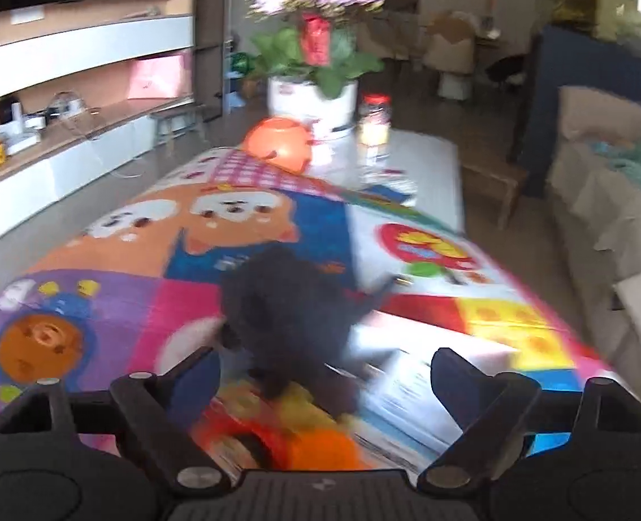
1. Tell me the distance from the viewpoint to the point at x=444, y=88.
3.86 m
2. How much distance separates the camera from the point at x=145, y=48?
1.90 m
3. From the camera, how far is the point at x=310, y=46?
1.07 m
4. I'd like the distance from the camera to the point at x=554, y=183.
1.57 m
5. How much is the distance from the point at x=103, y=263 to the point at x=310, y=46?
0.93 m
